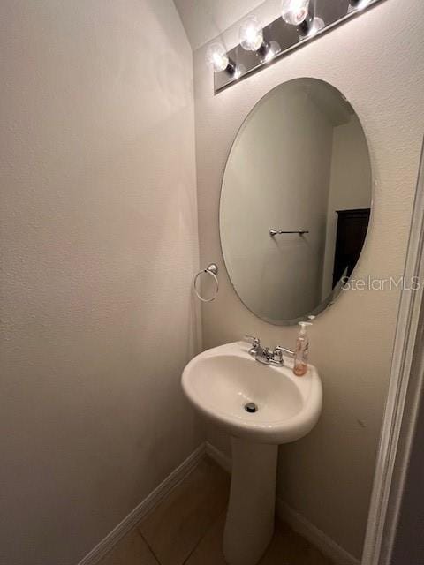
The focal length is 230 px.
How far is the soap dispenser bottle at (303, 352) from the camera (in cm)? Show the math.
Edge pixels: (303, 321), (299, 376)
Physical size: about 20.5 cm
Size in pixels = sqrt((303 - 299)^2 + (376 - 321)^2) = 55 px
Depth = focal length * physical size / size in pixels = 230 * 20.5 / 55 = 85.7 cm
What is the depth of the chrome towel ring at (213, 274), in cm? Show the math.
Edge pixels: (209, 264), (209, 302)
Physical size: about 19.1 cm
Size in pixels = 302 - 264 = 38 px
Depth = focal length * physical size / size in pixels = 230 * 19.1 / 38 = 115.6 cm
